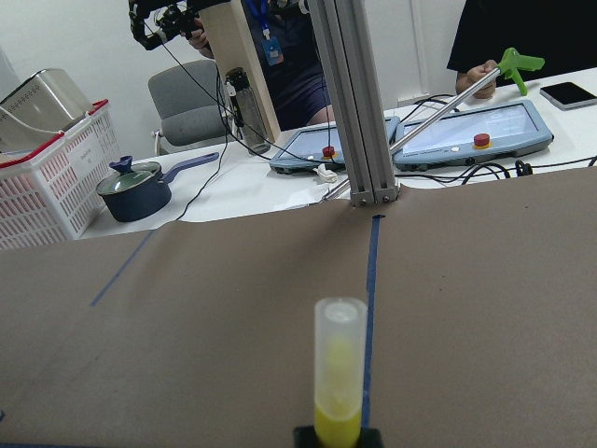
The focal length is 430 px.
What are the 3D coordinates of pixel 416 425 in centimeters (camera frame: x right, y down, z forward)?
(9.1, 15.8, 33.6)

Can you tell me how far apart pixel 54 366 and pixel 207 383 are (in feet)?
0.729

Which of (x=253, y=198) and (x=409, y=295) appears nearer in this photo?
(x=409, y=295)

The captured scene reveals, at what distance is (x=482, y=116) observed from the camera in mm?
971

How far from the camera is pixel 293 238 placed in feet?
2.020

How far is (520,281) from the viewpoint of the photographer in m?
0.432

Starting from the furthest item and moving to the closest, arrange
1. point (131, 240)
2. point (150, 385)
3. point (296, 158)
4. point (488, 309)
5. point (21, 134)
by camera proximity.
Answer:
point (21, 134) > point (296, 158) > point (131, 240) > point (150, 385) > point (488, 309)

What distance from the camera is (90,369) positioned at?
1.633ft

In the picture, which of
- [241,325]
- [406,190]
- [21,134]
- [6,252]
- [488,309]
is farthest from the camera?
[21,134]

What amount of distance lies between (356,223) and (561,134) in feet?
1.792

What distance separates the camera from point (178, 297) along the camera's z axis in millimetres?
571

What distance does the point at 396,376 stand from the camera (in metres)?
0.378

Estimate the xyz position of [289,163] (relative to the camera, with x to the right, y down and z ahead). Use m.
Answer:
(-0.024, -0.143, 1.047)

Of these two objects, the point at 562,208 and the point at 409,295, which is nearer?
the point at 409,295

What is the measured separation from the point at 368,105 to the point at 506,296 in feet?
0.911

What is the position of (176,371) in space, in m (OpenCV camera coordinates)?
(-0.130, 0.158, 0.456)

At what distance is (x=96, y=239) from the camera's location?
799 mm

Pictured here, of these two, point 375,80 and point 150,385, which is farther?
point 375,80

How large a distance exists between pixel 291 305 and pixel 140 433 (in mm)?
196

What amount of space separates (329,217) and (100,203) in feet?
2.622

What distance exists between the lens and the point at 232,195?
1.051 m

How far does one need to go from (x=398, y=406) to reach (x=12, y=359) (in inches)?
19.44

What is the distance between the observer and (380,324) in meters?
0.435
